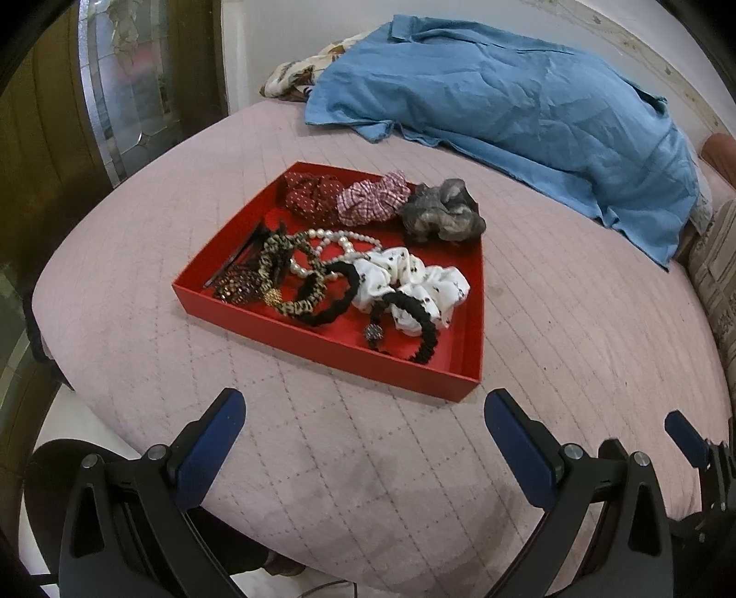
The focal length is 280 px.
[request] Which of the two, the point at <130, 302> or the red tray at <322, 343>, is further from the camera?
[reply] point at <130, 302>
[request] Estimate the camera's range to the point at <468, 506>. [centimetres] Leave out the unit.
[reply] 14.4
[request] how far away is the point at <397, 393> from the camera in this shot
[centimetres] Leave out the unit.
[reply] 19.0
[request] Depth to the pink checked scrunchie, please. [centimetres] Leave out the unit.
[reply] 26.4
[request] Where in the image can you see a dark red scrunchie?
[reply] <311, 193>
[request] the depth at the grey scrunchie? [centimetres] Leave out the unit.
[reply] 24.0
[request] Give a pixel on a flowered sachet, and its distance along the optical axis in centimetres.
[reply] No flowered sachet in view.
